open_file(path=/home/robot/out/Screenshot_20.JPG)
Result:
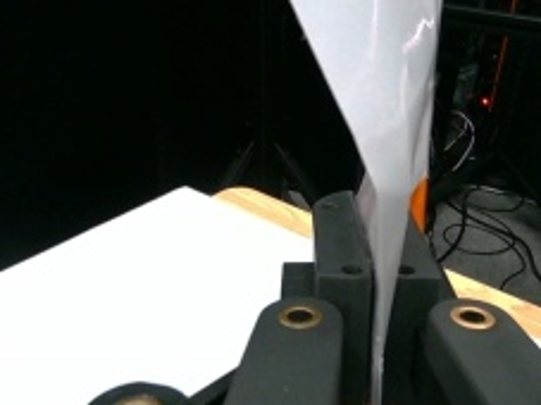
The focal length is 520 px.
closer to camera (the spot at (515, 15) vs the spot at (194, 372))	The spot at (194, 372).
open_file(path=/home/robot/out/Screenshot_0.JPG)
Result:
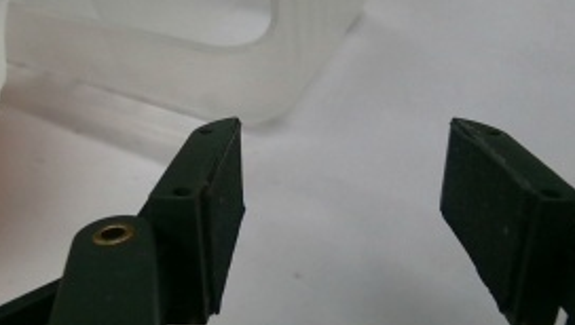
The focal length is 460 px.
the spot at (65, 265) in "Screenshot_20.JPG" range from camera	44.4 cm.
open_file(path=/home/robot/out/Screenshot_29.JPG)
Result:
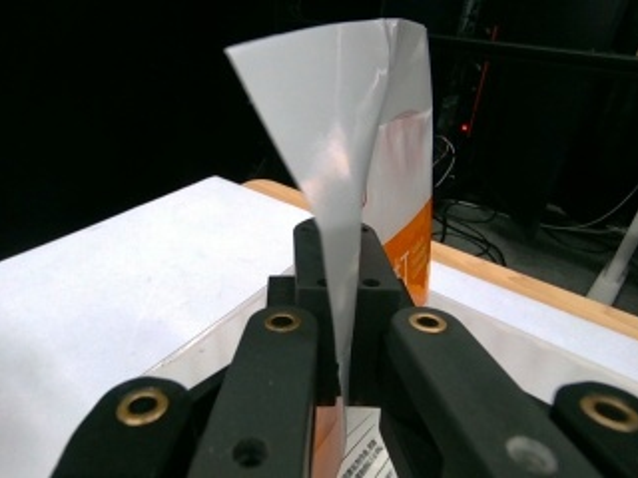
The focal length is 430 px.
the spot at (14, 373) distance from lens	26.1 cm.
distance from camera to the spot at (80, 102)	85.0 cm.
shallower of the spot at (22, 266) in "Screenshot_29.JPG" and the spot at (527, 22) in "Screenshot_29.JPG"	The spot at (22, 266) in "Screenshot_29.JPG".
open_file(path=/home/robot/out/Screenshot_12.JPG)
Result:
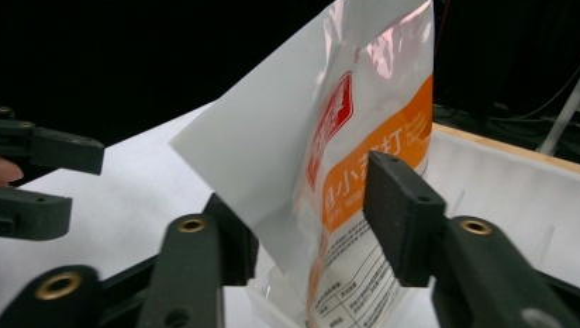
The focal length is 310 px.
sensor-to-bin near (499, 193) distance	18.2 cm.
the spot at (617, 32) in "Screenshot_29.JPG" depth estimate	121.9 cm.
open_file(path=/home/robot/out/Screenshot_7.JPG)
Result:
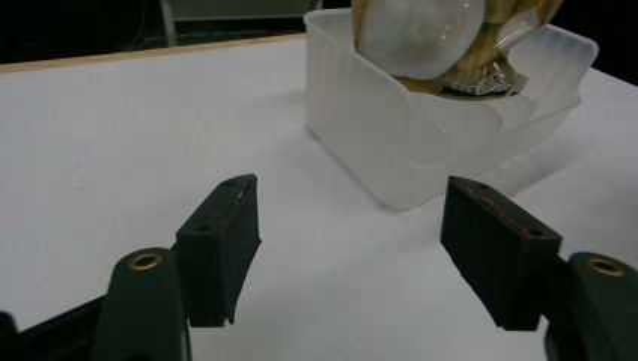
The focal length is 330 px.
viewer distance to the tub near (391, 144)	20.0 cm.
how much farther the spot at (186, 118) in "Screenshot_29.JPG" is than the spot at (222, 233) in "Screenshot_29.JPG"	67.7 cm.
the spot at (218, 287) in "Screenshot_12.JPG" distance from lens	5.5 cm.
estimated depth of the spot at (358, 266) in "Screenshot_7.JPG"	20.1 cm.
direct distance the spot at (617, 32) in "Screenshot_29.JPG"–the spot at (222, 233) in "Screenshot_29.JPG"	132.9 cm.
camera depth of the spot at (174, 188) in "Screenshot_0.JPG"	7.5 cm.
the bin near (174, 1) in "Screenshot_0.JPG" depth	24.4 cm.
